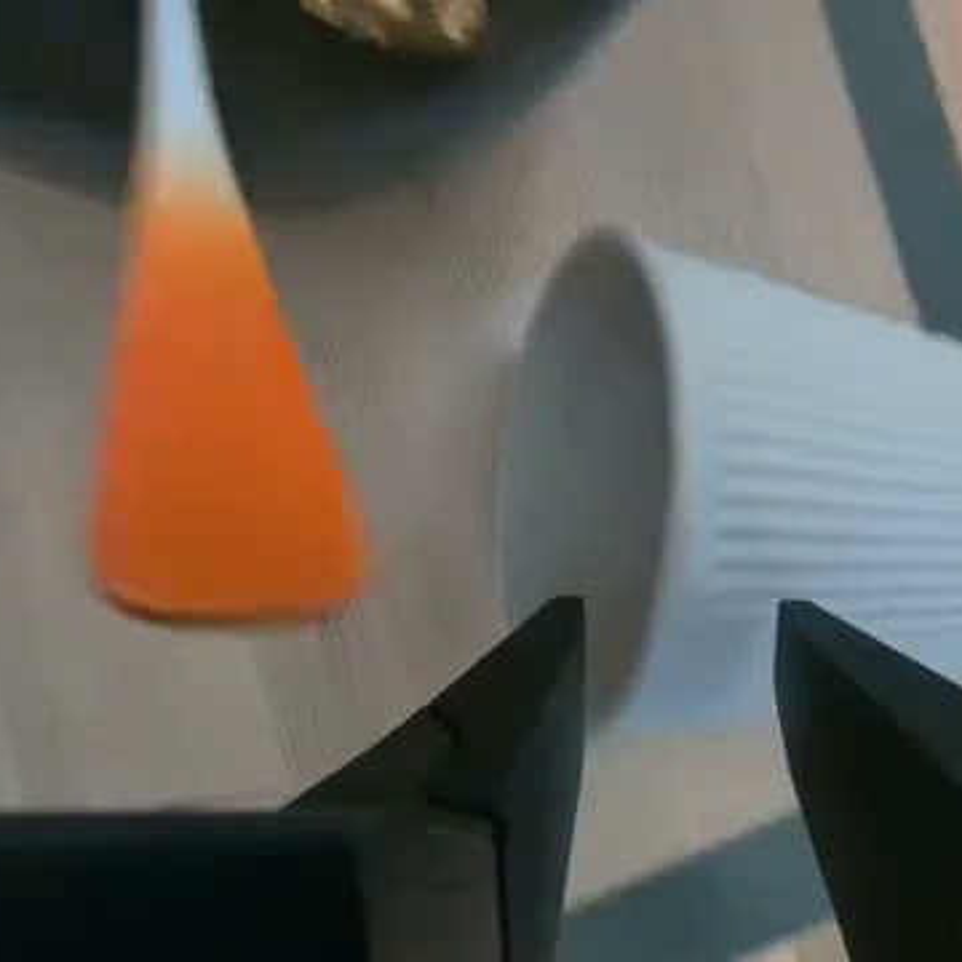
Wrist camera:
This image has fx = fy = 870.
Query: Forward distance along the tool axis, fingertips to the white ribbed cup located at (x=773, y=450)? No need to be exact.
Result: 2 centimeters or so.
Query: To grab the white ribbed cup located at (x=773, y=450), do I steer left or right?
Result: Hmm, right.
